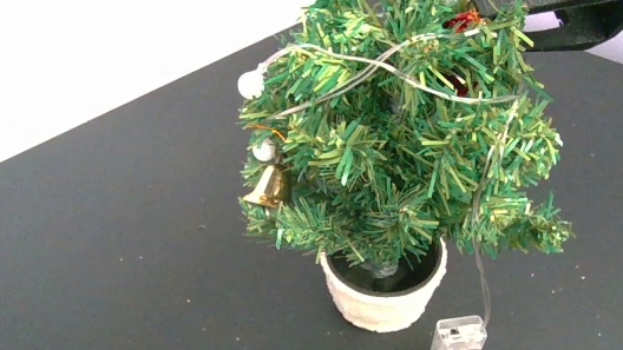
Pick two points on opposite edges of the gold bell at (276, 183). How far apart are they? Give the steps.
Physical size ≈ 2.7 cm
Edge pixels: (261, 205), (285, 171)
Apparent size = √((285 − 261)² + (205 − 171)²) = 42 px
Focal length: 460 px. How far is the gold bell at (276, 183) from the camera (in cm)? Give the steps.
Distance = focal length × physical size ÷ apparent size = 460 × 2.7 ÷ 42 = 29.6 cm
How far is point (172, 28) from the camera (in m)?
0.668
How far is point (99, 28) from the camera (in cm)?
59.9
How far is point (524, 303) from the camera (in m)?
0.423
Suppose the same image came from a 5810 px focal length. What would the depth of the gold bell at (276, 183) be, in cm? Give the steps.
Distance = focal length × physical size ÷ apparent size = 5810 × 2.7 ÷ 42 = 373.5 cm
